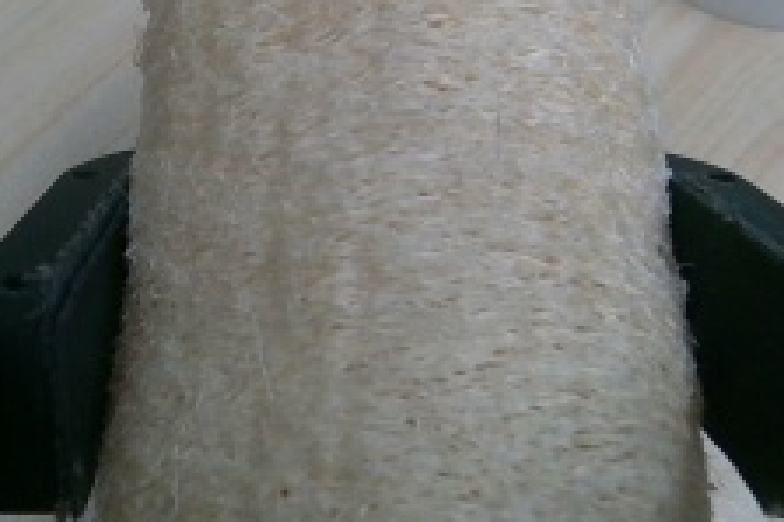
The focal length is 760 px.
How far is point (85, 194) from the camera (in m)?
0.083
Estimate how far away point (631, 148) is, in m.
0.065
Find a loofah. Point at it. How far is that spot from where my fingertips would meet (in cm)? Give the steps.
Where the fingertips would meet: at (390, 205), depth ≈ 11.4 cm
Loofah: at (397, 243), depth ≈ 5.4 cm
Forward = object depth − fingertip depth = 5.4 − 11.4 = -6.0 cm
Right of the fingertips ≈ -0.4 cm
Down from the fingertips ≈ -0.1 cm
Straight-line distance = √(forward² + right² + down²) = √((-6.0)² + (-0.4)² + (-0.1)²) = 6.0 cm
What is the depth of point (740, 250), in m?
0.076
